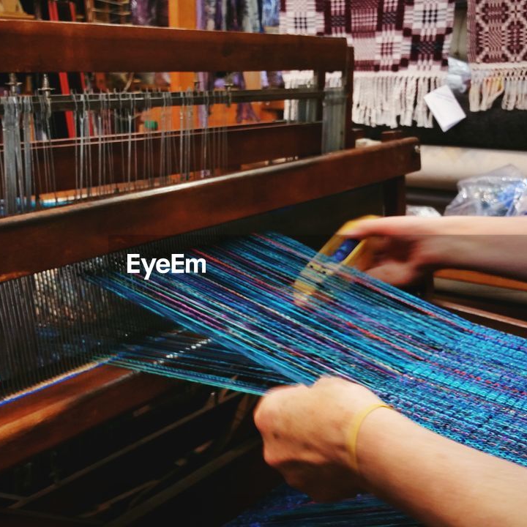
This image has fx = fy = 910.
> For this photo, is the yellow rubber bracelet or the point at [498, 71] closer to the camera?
yellow rubber bracelet
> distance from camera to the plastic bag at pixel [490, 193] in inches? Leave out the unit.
65.5
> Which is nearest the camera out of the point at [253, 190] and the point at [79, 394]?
point at [79, 394]
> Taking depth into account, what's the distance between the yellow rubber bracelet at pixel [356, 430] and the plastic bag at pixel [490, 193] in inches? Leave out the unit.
41.4
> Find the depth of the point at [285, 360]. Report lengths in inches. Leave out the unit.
35.0
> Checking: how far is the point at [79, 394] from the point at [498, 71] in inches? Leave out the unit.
44.4
